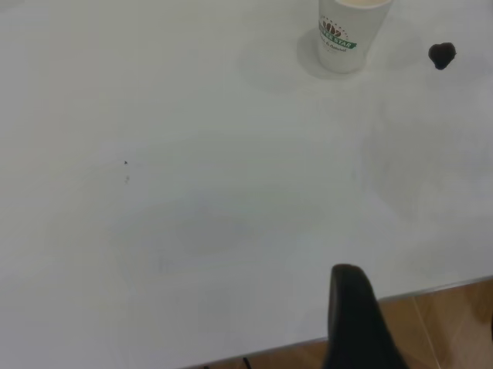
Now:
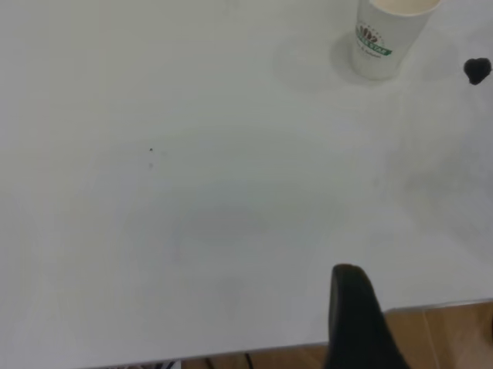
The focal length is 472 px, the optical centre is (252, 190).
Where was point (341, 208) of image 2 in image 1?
[323, 204]
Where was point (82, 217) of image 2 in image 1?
[61, 239]
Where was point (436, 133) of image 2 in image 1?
[408, 121]
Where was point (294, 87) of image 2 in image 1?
[264, 88]
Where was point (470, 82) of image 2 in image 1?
[436, 67]
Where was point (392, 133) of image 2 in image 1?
[364, 124]
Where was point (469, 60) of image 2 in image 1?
[433, 46]
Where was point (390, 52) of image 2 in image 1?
[355, 44]
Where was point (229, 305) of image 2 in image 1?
[221, 312]
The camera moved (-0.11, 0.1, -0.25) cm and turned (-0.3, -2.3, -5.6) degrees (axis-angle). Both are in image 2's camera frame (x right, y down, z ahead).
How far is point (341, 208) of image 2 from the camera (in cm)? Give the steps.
Same point in image 1: (323, 204)
Lens distortion: small
Corrected for the turn = (323, 204) rotated by (0.3, 2.3, 5.6) degrees = (341, 209)
Parallax in y = 209 - 208 = 1 px, too small to triangulate
Estimated depth ~ 52.1 cm
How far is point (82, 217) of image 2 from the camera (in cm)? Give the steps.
Same point in image 1: (61, 239)
Lens distortion: small
Corrected for the turn = (61, 239) rotated by (0.3, 2.3, 5.6) degrees = (79, 218)
Parallax in x = 79 - 82 = -3 px, too small to triangulate
Estimated depth ~ 51.8 cm
